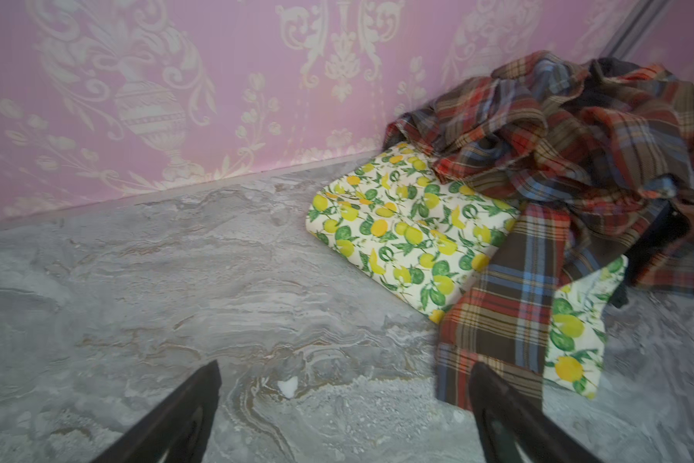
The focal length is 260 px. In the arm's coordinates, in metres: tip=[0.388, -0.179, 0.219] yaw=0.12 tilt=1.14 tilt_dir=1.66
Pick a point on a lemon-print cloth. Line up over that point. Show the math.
Lemon-print cloth: pixel (419, 231)
Where the gripper would land: (328, 426)
Gap right in the picture ~ 0.113 m
Gap up in the picture ~ 0.191 m
Picture right, in the arm's axes = (cos(yaw), sin(yaw)) = (cos(0.12), sin(0.12)) = (0.993, 0.120)
Picture up, in the arm's axes = (-sin(yaw), cos(yaw)) = (-0.120, 0.993)
Move = gap right * picture right + gap up * picture up = 0.113 * (0.993, 0.120) + 0.191 * (-0.120, 0.993) = (0.089, 0.203) m
New position = tip + move = (0.388, -0.179) + (0.089, 0.203) = (0.477, 0.024) m
Distance to move = sqrt(0.089**2 + 0.203**2) = 0.222 m
Lined up before the move (within 0.02 m)? 0.222 >= 0.02, so no
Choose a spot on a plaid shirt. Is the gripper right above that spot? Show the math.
Plaid shirt: pixel (595, 146)
Where the gripper would land: (328, 426)
Gap right in the picture ~ 0.278 m
Gap up in the picture ~ 0.219 m
Picture right, in the arm's axes = (cos(yaw), sin(yaw)) = (cos(0.12), sin(0.12)) = (0.993, 0.120)
Picture up, in the arm's axes = (-sin(yaw), cos(yaw)) = (-0.120, 0.993)
Move = gap right * picture right + gap up * picture up = 0.278 * (0.993, 0.120) + 0.219 * (-0.120, 0.993) = (0.250, 0.251) m
New position = tip + move = (0.388, -0.179) + (0.250, 0.251) = (0.638, 0.072) m
Distance to move = sqrt(0.250**2 + 0.251**2) = 0.354 m
Lined up (within 0.02 m)? 0.354 >= 0.02, so no
